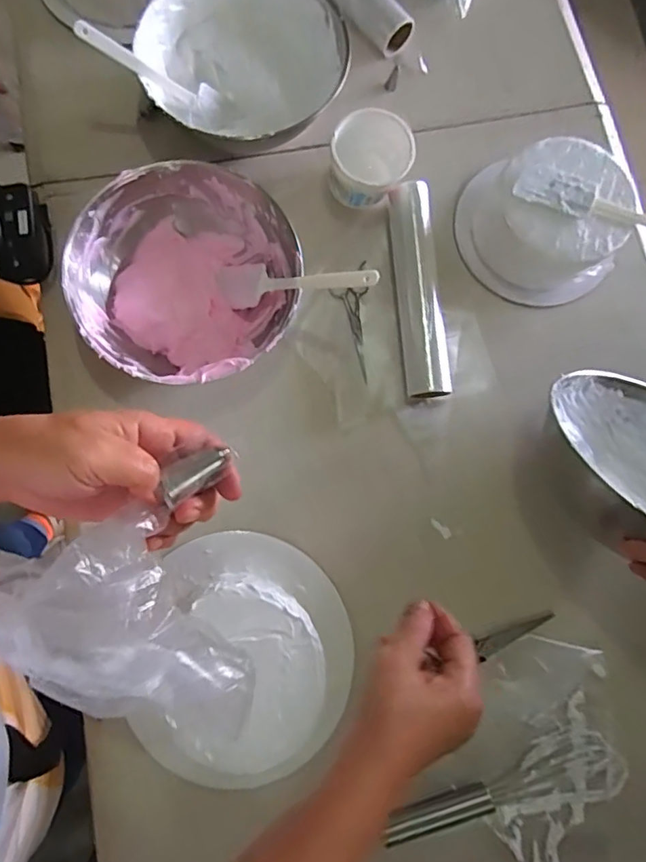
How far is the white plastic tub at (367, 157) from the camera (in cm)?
63.5
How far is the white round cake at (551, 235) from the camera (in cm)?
61.6
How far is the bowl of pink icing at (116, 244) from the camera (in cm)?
59.6
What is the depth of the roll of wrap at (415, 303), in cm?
63.5
